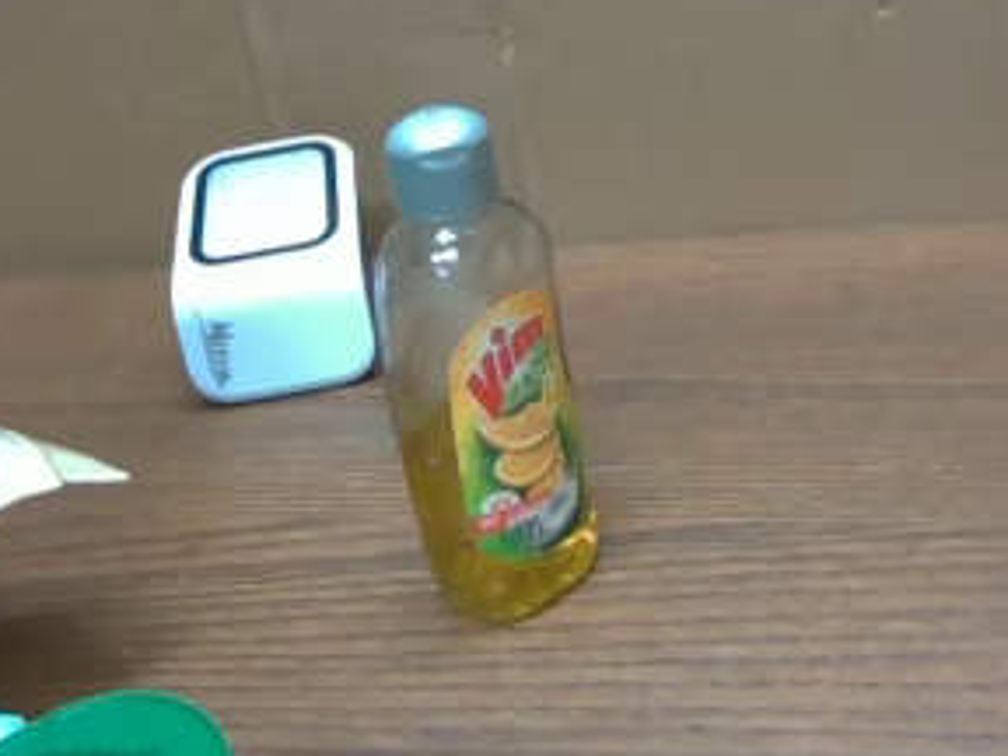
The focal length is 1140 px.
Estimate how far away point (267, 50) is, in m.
0.64
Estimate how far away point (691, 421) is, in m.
0.46
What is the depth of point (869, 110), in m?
0.57
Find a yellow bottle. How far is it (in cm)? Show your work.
Position in the image: (463, 271)
Edge pixels: (386, 379), (561, 348)
Span in pixels = √((561 - 386)² + (379 - 348)²) = 178 px
Real span ≈ 5.5 cm
Depth = focal length · real span / span in pixels = 1140 · 5.5 / 178 = 35.2 cm
